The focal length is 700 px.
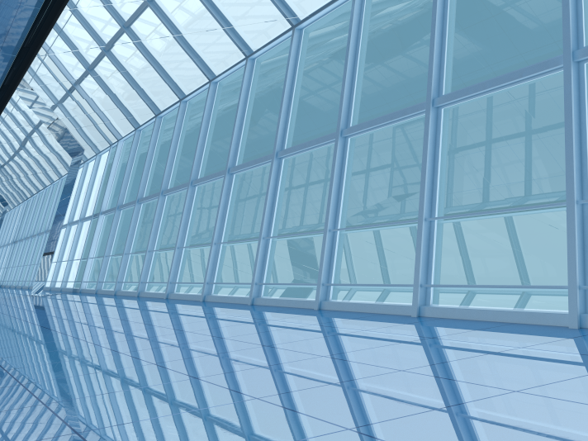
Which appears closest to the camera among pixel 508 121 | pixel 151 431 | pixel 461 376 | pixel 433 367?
pixel 151 431

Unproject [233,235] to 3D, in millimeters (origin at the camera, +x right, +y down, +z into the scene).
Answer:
(-2801, 641, 33722)

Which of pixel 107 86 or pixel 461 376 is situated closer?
pixel 461 376

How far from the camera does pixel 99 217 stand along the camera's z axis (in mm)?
22233

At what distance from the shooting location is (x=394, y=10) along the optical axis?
4769 cm

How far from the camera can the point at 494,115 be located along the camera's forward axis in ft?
165

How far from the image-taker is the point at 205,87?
1602cm

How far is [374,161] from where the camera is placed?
4306cm

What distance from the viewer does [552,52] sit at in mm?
52945

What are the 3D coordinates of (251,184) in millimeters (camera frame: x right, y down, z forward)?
(-2081, -1737, 35427)

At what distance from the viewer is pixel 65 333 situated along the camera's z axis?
30.7 feet

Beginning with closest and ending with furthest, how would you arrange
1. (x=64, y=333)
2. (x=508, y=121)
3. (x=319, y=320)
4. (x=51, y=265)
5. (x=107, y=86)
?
(x=319, y=320) → (x=64, y=333) → (x=107, y=86) → (x=51, y=265) → (x=508, y=121)

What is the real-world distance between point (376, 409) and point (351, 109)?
6.58 metres

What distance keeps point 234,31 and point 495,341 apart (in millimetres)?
7037

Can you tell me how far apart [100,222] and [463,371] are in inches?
744

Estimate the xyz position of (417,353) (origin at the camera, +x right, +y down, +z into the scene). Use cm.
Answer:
(87, 88, 553)

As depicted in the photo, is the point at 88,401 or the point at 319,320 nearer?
the point at 88,401

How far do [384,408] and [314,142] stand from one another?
7.04 metres

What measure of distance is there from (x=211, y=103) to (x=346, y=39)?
3091 cm

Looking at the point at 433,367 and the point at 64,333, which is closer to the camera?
the point at 433,367

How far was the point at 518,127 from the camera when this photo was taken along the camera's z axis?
51.0 metres

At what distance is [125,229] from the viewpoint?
115 ft

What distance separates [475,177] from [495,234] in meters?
3.74
